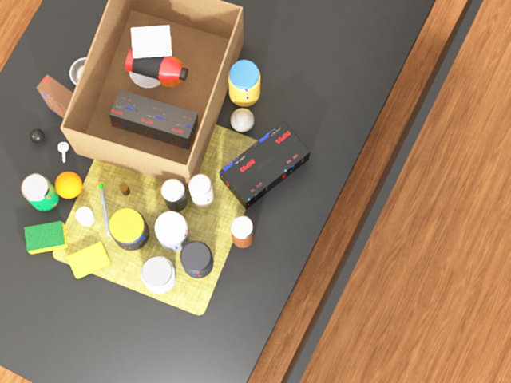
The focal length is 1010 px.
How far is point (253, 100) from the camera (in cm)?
247.1
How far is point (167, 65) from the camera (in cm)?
236.5
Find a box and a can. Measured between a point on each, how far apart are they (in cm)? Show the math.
Box: at (264, 164), depth ≈ 239.4 cm
Can: at (40, 192), depth ≈ 232.7 cm
Offset in the image plane ≈ 52.1 cm
Depth offset = 239.4 - 232.7 = 6.7 cm
Straight-line distance = √(offset in the image plane² + depth offset²) = √(52.1² + 6.7²) = 52.5 cm
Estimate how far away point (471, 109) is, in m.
3.435
